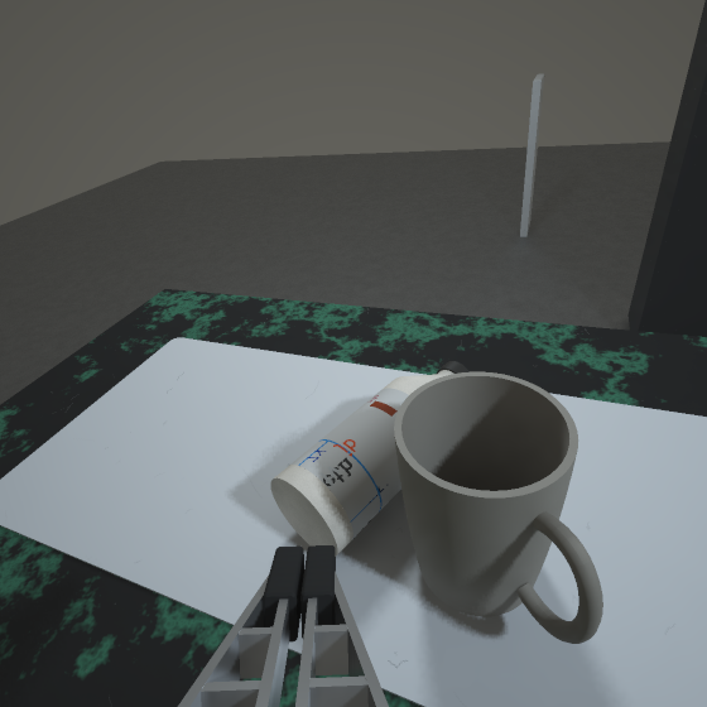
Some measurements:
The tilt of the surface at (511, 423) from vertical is 2 degrees.
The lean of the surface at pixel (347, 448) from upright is 80 degrees.
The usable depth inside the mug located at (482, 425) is 5 inches.
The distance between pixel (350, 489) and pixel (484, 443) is 4 inches.
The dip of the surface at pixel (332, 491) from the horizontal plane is 36 degrees.
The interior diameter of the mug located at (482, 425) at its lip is 3 inches.
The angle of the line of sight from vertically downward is 55 degrees.
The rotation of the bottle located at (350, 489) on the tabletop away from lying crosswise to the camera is 47 degrees.
